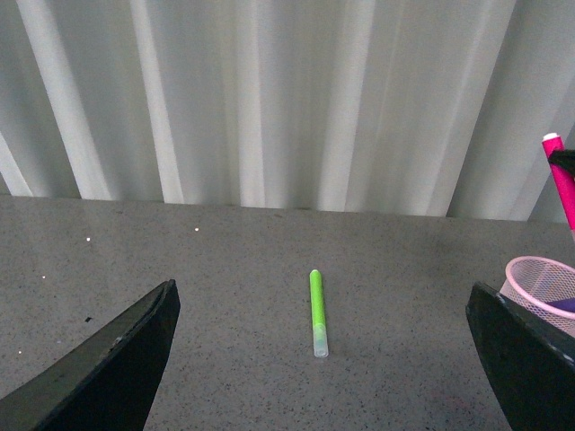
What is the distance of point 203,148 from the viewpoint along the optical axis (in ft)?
2.113

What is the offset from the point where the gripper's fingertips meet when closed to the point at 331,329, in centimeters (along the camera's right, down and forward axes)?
(4.5, 11.0, 32.8)

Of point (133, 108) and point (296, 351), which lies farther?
point (133, 108)

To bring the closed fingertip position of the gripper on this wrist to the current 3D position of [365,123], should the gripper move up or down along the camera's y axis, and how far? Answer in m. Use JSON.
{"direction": "up", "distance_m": 0.179}

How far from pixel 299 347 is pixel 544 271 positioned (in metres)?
0.298

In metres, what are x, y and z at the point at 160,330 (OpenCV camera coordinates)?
(-0.031, 0.027, 0.087)

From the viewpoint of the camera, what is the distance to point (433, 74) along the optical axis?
0.557 metres

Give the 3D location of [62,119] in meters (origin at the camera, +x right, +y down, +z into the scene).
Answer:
(-0.372, -0.167, 0.587)

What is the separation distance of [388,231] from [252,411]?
39.1cm

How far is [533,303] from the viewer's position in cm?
34.0

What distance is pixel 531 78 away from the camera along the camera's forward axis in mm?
543

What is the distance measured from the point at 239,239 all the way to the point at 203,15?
0.346 m

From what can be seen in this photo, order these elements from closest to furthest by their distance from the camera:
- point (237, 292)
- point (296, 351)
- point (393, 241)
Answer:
point (296, 351)
point (237, 292)
point (393, 241)

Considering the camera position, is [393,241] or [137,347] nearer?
[137,347]

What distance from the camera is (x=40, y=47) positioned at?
520 millimetres

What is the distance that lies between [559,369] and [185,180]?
0.630m

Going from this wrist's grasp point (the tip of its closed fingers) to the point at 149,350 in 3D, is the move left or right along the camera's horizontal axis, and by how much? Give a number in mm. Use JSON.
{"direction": "left", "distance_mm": 41}

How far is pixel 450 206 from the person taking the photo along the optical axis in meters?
0.693

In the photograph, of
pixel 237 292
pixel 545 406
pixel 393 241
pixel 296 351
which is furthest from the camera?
pixel 393 241

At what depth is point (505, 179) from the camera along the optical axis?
62.9 centimetres

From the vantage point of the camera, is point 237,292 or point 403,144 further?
point 403,144

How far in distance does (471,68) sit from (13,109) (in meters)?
0.734

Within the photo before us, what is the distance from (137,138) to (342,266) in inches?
17.09

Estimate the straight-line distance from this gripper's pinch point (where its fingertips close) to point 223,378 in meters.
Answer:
0.309

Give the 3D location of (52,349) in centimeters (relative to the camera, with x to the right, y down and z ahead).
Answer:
(-25.7, 14.1, 38.9)

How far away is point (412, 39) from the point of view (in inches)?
21.38

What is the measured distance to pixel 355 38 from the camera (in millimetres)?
504
